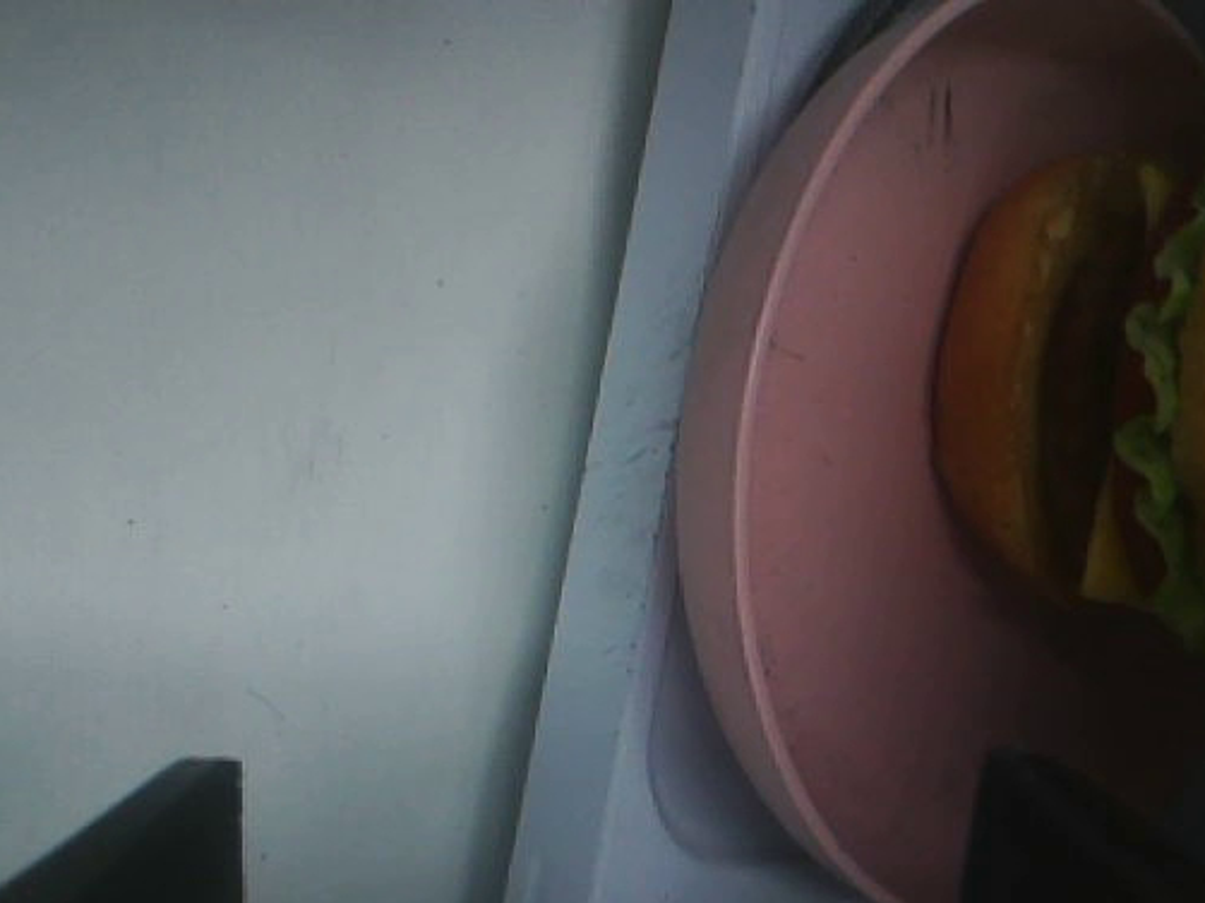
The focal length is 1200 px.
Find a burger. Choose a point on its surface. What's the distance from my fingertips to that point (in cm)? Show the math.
Where the fingertips would meet: at (609, 841), depth ≈ 12.0 cm
Burger: at (1153, 397), depth ≈ 24.5 cm
Ahead = object depth − fingertip depth = 24.5 − 12.0 = 12.5 cm
Right of the fingertips ≈ 11.1 cm
Down from the fingertips ≈ -5.8 cm
Distance = √(ahead² + right² + down²) = √(12.5² + 11.1² + (-5.8)²) = 17.7 cm
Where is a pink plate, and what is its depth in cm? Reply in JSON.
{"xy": [872, 659], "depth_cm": 29.1}
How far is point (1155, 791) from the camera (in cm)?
32.6
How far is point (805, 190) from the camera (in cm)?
21.8
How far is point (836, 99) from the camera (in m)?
0.228
